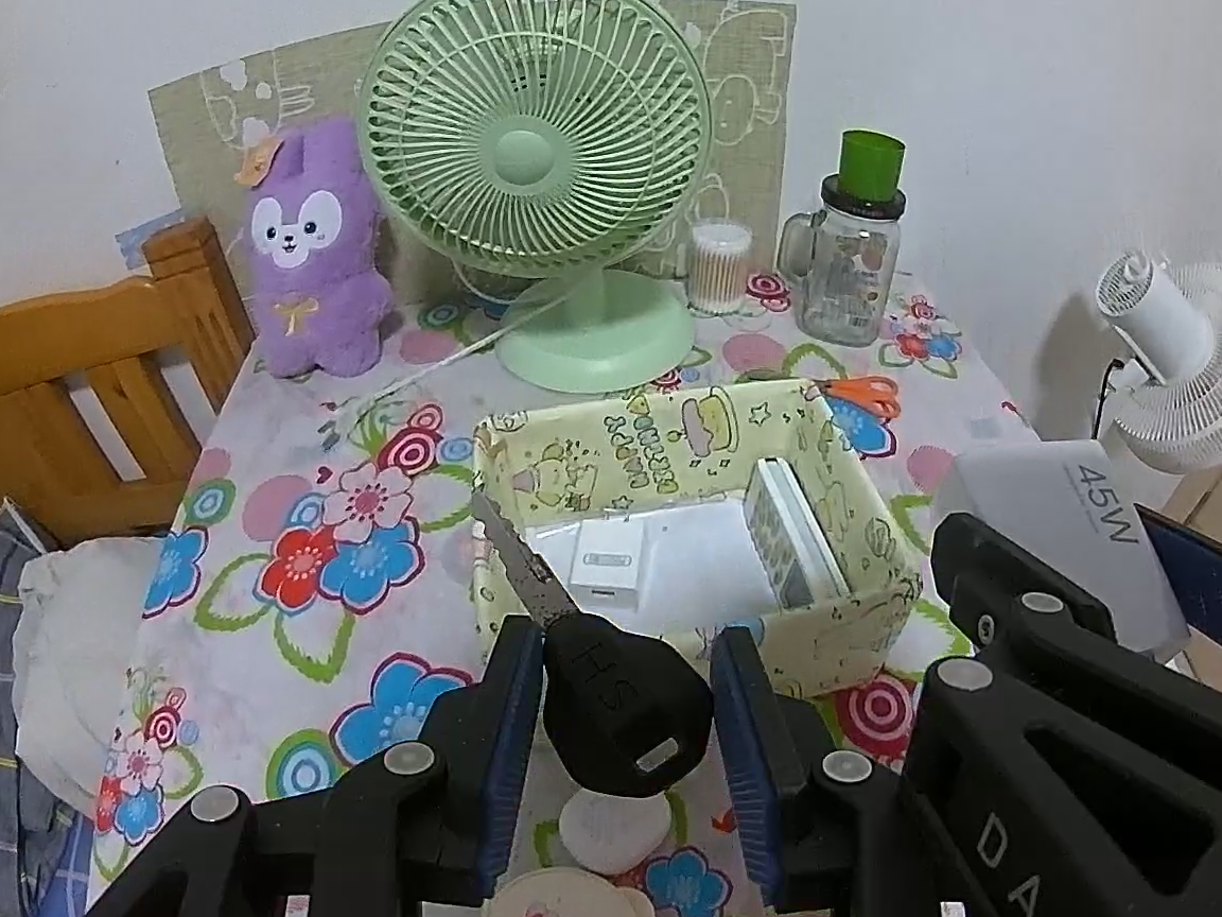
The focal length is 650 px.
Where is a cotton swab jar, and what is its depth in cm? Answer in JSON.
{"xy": [720, 264], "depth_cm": 55.4}
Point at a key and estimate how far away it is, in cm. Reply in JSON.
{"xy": [614, 684], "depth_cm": 11.2}
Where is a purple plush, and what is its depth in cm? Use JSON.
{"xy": [317, 259], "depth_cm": 47.5}
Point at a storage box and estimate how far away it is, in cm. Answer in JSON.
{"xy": [869, 609], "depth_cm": 26.3}
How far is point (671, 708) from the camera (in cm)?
10.8
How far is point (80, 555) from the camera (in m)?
0.475
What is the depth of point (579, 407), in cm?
35.3
